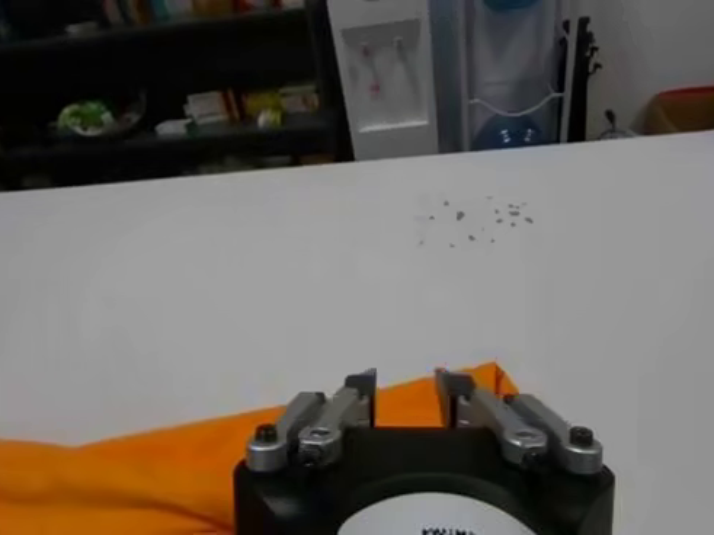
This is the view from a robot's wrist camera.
the spot at pixel [2, 372] range from camera ... 431 millimetres.
camera-to-spot at pixel [261, 246] distance ... 521 millimetres.
camera depth of the spot at pixel [586, 368] ... 324 millimetres.
camera-to-spot at pixel [117, 138] distance ... 1943 millimetres.
the spot at pixel [400, 419] vs the spot at pixel [535, 314] nearer ... The spot at pixel [400, 419].
